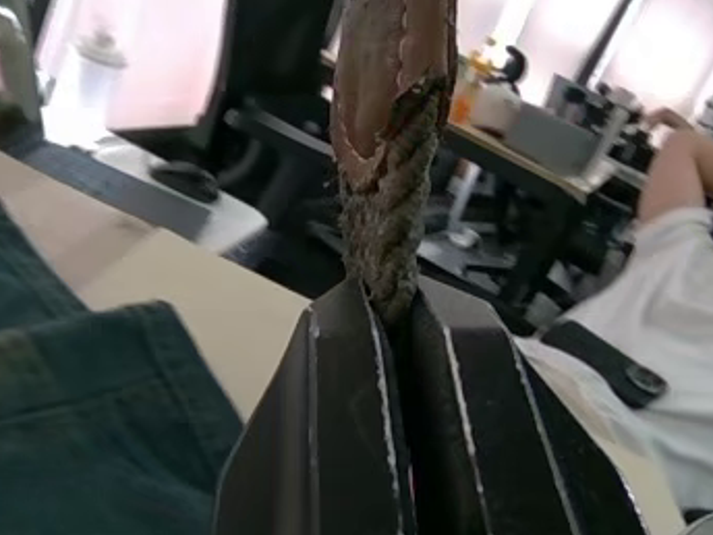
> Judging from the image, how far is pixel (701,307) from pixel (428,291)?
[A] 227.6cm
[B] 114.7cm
B
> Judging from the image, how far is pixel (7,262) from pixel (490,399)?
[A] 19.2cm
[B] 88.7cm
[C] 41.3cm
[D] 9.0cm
C
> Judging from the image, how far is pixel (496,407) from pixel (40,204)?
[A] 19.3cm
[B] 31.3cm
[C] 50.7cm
C
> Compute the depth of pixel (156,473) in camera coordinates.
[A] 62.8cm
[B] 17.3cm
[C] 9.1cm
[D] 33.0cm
D
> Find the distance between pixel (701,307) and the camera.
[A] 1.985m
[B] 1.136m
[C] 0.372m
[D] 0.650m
B
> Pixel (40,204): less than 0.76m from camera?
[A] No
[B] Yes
B
